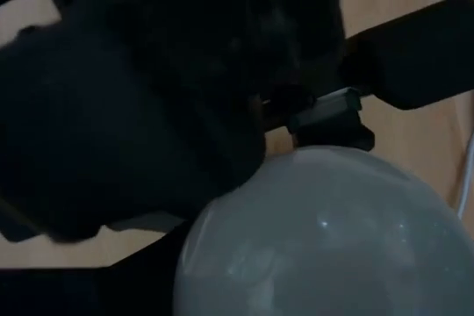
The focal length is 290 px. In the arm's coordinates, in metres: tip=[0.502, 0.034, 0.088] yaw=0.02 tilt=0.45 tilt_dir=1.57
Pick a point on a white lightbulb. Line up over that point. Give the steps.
White lightbulb: at (334, 237)
Where the gripper would land: (302, 210)
Gap right in the picture ≈ 0.002 m
Gap up in the picture ≈ -0.002 m
Picture right, in the arm's axes = (cos(yaw), sin(yaw)) = (cos(0.02), sin(0.02)) = (1.000, 0.020)
Picture up, in the arm's axes = (-sin(yaw), cos(yaw)) = (-0.020, 1.000)
Move = gap right * picture right + gap up * picture up = 0.002 * (1.000, 0.020) + (-0.002) * (-0.020, 1.000) = (0.002, -0.002) m
Goal = tip + move = (0.502, 0.034) + (0.002, -0.002) = (0.504, 0.032) m
Length of the move = sqrt(0.002^2 + (-0.002)^2) = 0.003 m
Lined up to begin with (within 0.02 m)? 0.003 < 0.02, so yes
